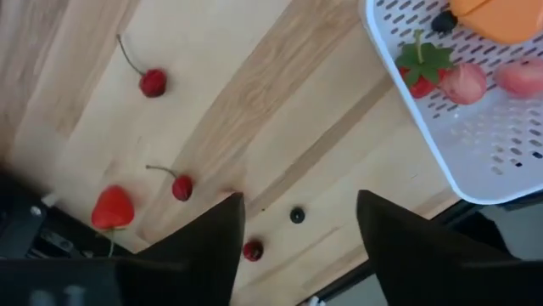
In pixel coordinates where y counts downward from the top row, which of the strawberry at x=422, y=72 or the small dark berry at x=296, y=215 has the smaller y value?
=> the strawberry
With view-space z negative in front of the camera, would the small dark berry at x=296, y=215 or the strawberry at x=422, y=72 have a z of greater magnitude? Answer the strawberry at x=422, y=72 or the small dark berry at x=296, y=215.
=> the small dark berry
To slide the strawberry at x=422, y=72 away from the centre of the photo, which side of it should you push on, left or right?
=> left
With x increasing to the right across the image, is the x-coordinate of the strawberry at x=422, y=72 less than that of the small dark berry at x=296, y=215?
=> no
Suppose you list the objects from nearest to farthest relative to the camera. Is the small dark berry at x=296, y=215 listed later than the strawberry at x=422, y=72?
=> yes
